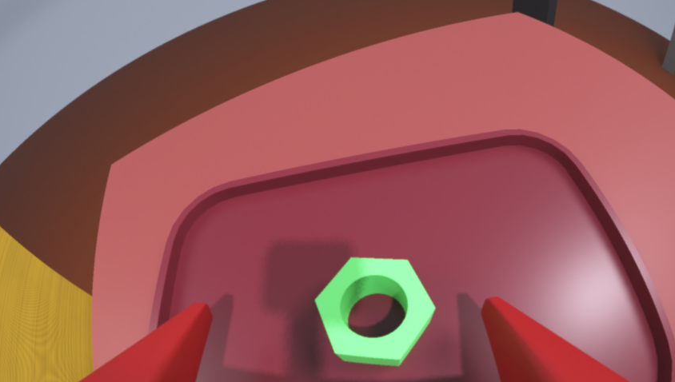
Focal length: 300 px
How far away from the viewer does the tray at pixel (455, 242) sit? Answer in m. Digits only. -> 0.134
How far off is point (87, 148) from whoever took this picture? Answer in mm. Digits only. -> 1689
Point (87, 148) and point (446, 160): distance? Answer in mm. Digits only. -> 2491
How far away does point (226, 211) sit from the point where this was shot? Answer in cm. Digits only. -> 17.3
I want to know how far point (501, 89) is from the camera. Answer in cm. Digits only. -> 21.3
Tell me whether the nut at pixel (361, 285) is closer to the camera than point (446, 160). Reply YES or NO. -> YES
